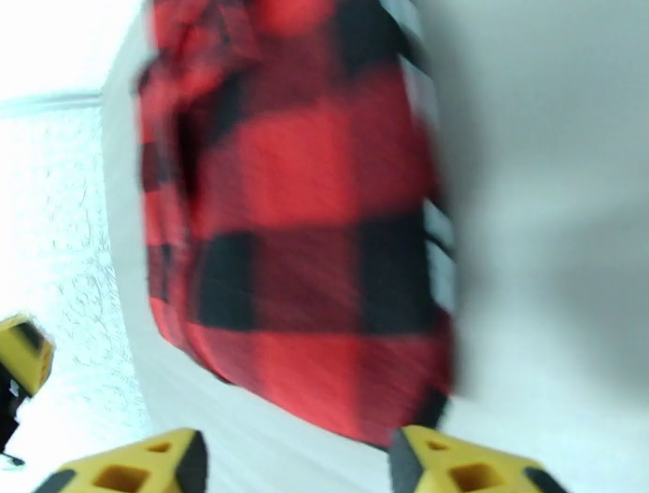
Question: What is the direct line distance between the spot at (313, 375) and the spot at (541, 49)?
[1] 14 cm
[2] 24 cm
[3] 44 cm
Answer: [1] 14 cm

Question: What is the distance between the camera and the spot at (133, 25)?
[1] 41 cm
[2] 28 cm
Answer: [1] 41 cm

Question: Could you figure out which of the spot at (261, 4) and the spot at (538, 237) is farther away?
[1] the spot at (261, 4)
[2] the spot at (538, 237)
Answer: [1] the spot at (261, 4)

Question: Compute the depth of the spot at (313, 375) in camera coordinates.
[1] 14 cm
[2] 30 cm
Answer: [1] 14 cm

Question: How far from the camera would you say the spot at (544, 136) is?
[1] 16 cm
[2] 10 cm
Answer: [2] 10 cm

